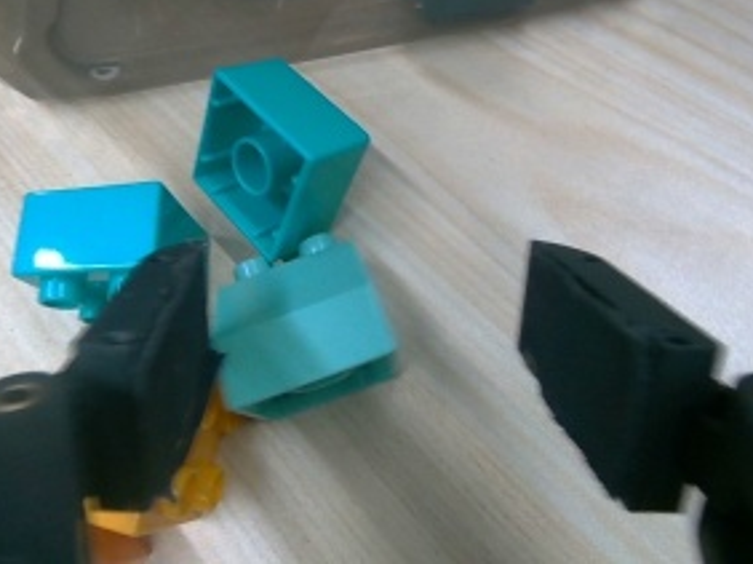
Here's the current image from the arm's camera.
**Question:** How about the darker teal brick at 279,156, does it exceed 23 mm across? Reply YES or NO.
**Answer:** YES.

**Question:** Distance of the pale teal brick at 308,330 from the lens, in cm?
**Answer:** 10.4 cm.

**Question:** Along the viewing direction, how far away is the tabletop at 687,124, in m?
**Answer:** 0.140 m.

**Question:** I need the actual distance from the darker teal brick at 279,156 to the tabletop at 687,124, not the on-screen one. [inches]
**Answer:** 3.9 in.

